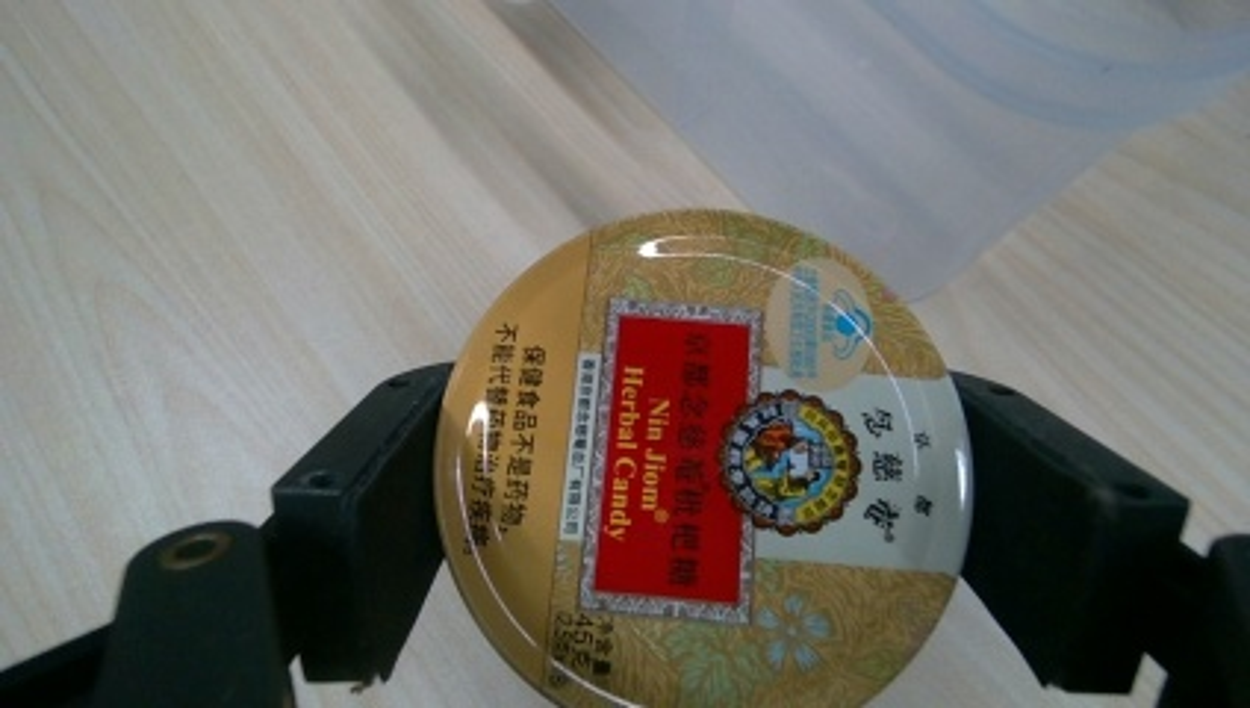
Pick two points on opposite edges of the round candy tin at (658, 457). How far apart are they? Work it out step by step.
Actual span ~ 5.8 cm
Edge pixels: (437, 457), (968, 457)
Span in pixels = 968 - 437 = 531 px
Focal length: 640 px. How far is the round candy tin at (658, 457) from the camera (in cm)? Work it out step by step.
Depth = focal length * actual span / span in pixels = 640 * 5.8 / 531 = 7.0 cm
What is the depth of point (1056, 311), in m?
0.195
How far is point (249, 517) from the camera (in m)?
0.170
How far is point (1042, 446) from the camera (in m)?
0.071
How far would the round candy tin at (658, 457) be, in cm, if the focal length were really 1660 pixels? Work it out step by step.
Depth = focal length * actual span / span in pixels = 1660 * 5.8 / 531 = 18.1 cm
